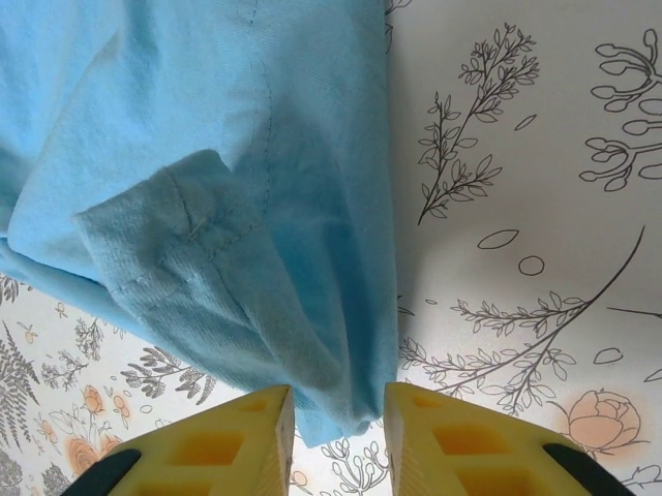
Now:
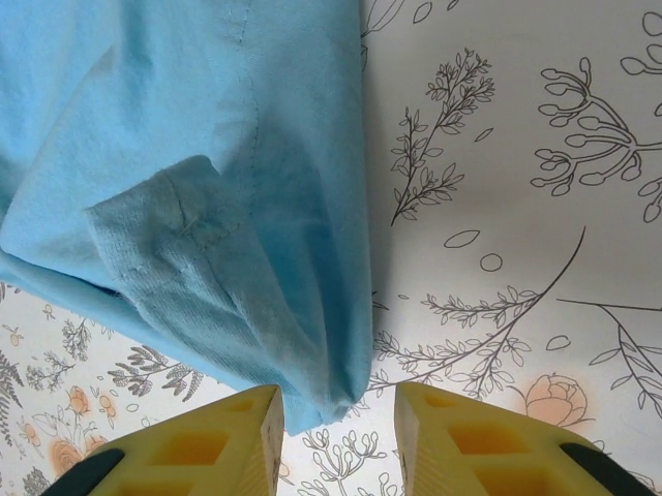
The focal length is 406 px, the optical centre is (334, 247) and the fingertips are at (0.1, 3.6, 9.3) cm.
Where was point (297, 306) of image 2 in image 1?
[316, 315]
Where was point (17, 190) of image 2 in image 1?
[23, 187]
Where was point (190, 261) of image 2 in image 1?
[197, 270]
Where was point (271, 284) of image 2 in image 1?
[288, 293]
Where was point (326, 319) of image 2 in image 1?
[347, 328]
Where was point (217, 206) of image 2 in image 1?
[227, 206]
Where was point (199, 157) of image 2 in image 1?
[206, 152]
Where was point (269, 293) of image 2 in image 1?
[285, 304]
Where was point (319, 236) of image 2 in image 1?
[339, 235]
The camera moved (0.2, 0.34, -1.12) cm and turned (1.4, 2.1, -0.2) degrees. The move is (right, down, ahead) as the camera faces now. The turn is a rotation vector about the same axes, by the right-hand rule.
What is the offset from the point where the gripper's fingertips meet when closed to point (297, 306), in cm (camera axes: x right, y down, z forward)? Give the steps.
Match in image 1: (316, 315)
Lens distortion: small
Without the rotation = (316, 315) rotated by (-1.4, -2.1, 0.2) degrees = (301, 325)
Parallax in y = 325 − 306 = 19 px
Pixels from centre = 325 − 247 = 78 px
Depth = (focal length × move down − pixels from centre × move ahead) / parallax = (406 × 0.34 − 78 × (-1.12)) / 19 = (138.04 − (-87.36)) / 19 = 225.4 / 19 = 11.9 cm
Right of the camera = (x − centre x) × depth / focal length = (297 − 334) × 11.9 / 406 = -1.1 cm
Down from the camera = (y − centre y) × depth / focal length = (306 − 247) × 11.9 / 406 = 1.7 cm
Offset = (right, down, depth) − fingertips = (-1.1, 1.7, 11.9) − (0.1, 3.6, 9.3) = (-1.2, -1.9, 2.6) cm
Is that point where the fingertips would close? no
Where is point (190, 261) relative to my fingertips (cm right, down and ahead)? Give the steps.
Match in image 1: (197, 270)
Lens distortion: small
Without the rotation = (197, 270) rotated by (-1.4, -2.1, 0.2) degrees = (180, 280)
Parallax in y = 280 − 261 = 19 px
Pixels from centre = 280 − 247 = 33 px
Depth = (focal length × move down − pixels from centre × move ahead) / parallax = (406 × 0.34 − 33 × (-1.12)) / 19 = (138.04 − (-36.96)) / 19 = 175 / 19 = 9.2 cm
Right of the camera = (x − centre x) × depth / focal length = (190 − 334) × 9.2 / 406 = -3.3 cm
Down from the camera = (y − centre y) × depth / focal length = (261 − 247) × 9.2 / 406 = 0.3 cm
Offset = (right, down, depth) − fingertips = (-3.3, 0.3, 9.2) − (0.1, 3.6, 9.3) = (-3.4, -3.3, -0.1) cm
Is that point where the fingertips would close? no
